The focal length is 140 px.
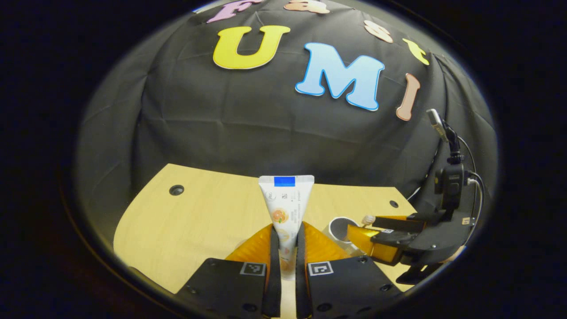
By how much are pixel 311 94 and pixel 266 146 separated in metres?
0.34

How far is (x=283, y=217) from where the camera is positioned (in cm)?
11.2

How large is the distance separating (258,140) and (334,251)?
0.61 meters

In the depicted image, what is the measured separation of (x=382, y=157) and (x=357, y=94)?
1.239ft

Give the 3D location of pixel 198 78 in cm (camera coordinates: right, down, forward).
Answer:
(-40.1, -44.7, 45.7)

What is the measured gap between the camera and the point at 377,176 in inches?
25.59

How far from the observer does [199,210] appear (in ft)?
1.16

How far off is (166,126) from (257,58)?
2.024 ft

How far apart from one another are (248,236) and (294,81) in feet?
2.12

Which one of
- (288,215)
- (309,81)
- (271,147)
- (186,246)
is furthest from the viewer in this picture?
(271,147)

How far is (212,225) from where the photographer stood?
1.056 ft

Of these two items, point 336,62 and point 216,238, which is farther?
point 336,62

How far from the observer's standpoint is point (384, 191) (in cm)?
58.2

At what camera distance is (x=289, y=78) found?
49.7 centimetres

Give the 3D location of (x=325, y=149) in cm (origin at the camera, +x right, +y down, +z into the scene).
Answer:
(20.3, -7.5, 66.8)

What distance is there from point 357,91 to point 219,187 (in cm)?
74.0

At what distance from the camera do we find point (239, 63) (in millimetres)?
441

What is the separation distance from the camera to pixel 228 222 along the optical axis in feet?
1.13

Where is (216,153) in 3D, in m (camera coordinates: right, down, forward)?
(-0.343, -0.052, 0.660)

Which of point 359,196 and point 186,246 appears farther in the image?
point 359,196

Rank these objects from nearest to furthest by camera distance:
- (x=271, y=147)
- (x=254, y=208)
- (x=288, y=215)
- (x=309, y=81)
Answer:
1. (x=288, y=215)
2. (x=254, y=208)
3. (x=309, y=81)
4. (x=271, y=147)

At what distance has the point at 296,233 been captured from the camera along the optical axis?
114 mm

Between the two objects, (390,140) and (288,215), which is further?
(390,140)
